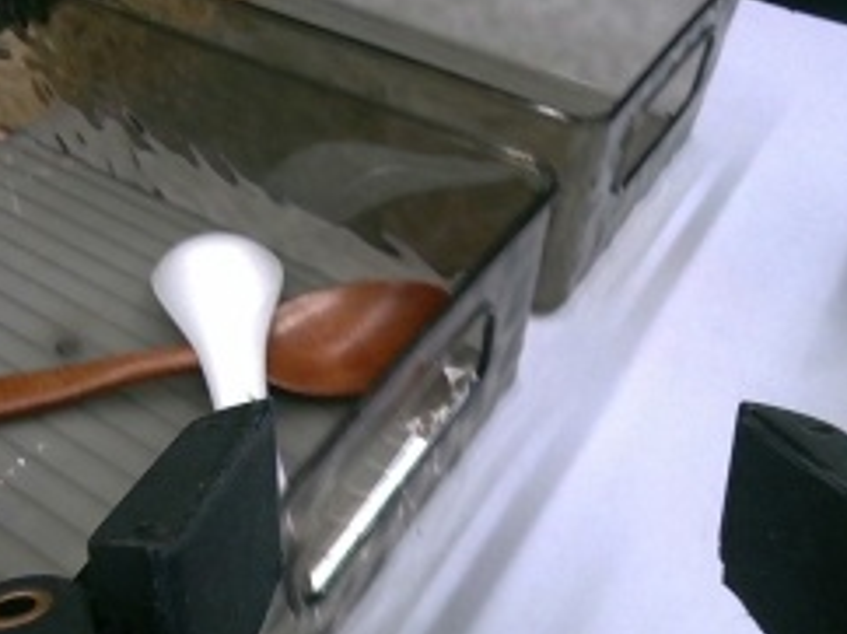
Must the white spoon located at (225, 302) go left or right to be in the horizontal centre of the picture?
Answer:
right
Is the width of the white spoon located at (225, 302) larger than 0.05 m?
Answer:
no
